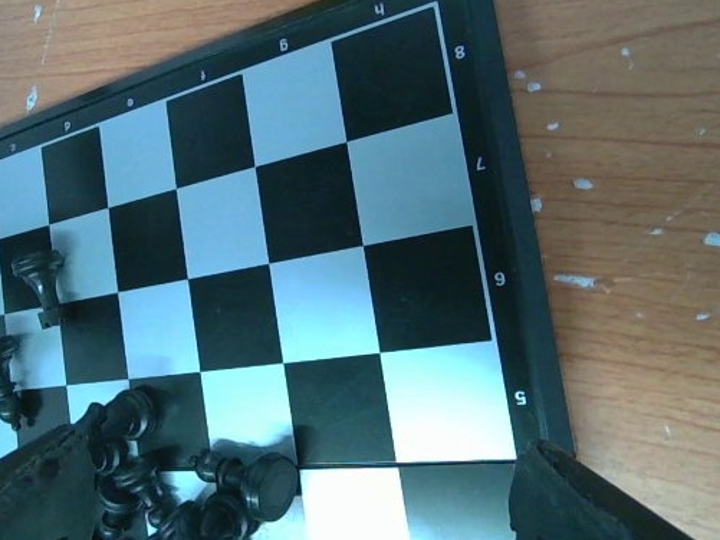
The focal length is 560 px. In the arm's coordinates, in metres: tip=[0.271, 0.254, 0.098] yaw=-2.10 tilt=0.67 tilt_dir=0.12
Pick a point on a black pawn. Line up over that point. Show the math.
Black pawn: at (36, 267)
Where the gripper would land: (416, 387)
Gap right in the picture ~ -0.135 m
Gap up in the picture ~ 0.036 m
Picture right, in the arm's axes = (cos(yaw), sin(yaw)) = (cos(-2.10), sin(-2.10)) = (-0.505, -0.863)
Picture up, in the arm's axes = (-sin(yaw), cos(yaw)) = (0.863, -0.505)
Move = gap right * picture right + gap up * picture up = -0.135 * (-0.505, -0.863) + 0.036 * (0.863, -0.505) = (0.099, 0.098) m
Target = tip + move = (0.271, 0.254) + (0.099, 0.098) = (0.370, 0.352) m
Length of the move = sqrt(0.099**2 + 0.098**2) = 0.139 m
Lined up already (within 0.02 m)? 0.139 >= 0.02, so no
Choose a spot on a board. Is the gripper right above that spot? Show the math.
Board: at (286, 211)
Where the gripper would land: (416, 387)
Gap right in the picture ~ -0.040 m
Gap up in the picture ~ 0.052 m
Picture right, in the arm's axes = (cos(yaw), sin(yaw)) = (cos(-2.10), sin(-2.10)) = (-0.505, -0.863)
Picture up, in the arm's axes = (-sin(yaw), cos(yaw)) = (0.863, -0.505)
Move = gap right * picture right + gap up * picture up = -0.040 * (-0.505, -0.863) + 0.052 * (0.863, -0.505) = (0.065, 0.008) m
Target = tip + move = (0.271, 0.254) + (0.065, 0.008) = (0.336, 0.262) m
Length of the move = sqrt(0.065**2 + 0.008**2) = 0.065 m
Lined up (within 0.02 m)? 0.065 >= 0.02, so no
